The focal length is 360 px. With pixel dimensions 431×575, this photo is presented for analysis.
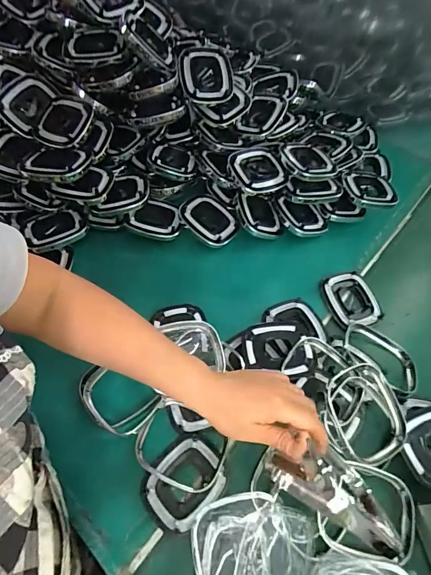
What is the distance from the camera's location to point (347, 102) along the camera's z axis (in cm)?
92.2

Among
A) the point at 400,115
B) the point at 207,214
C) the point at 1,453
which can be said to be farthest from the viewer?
the point at 400,115

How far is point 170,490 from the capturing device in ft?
1.61

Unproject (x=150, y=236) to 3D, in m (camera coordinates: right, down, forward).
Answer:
(-0.126, -0.100, 0.691)

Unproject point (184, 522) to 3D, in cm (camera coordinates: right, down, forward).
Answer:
(-3.9, 29.1, 47.5)

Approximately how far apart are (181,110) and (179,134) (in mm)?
126

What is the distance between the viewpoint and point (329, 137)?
31.31 inches

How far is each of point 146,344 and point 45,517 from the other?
0.20m

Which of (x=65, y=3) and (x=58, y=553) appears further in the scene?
(x=65, y=3)

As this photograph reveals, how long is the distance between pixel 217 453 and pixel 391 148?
78.7cm

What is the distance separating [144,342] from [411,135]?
2.916 feet

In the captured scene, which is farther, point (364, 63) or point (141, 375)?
point (364, 63)

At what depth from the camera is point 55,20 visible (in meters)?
0.66

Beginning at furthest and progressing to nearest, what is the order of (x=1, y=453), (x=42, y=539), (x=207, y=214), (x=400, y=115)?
(x=400, y=115)
(x=207, y=214)
(x=42, y=539)
(x=1, y=453)

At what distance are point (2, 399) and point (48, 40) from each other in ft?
2.45

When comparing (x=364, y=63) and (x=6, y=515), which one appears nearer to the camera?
(x=6, y=515)

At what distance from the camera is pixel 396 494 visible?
0.49 metres

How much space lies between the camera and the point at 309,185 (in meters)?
0.69

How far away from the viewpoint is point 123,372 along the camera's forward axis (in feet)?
1.30

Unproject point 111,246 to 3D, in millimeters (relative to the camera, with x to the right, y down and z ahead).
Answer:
(-201, -81, 690)

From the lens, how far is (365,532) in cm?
47.7

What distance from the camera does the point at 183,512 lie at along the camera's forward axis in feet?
1.58

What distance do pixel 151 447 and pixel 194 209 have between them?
0.42 meters
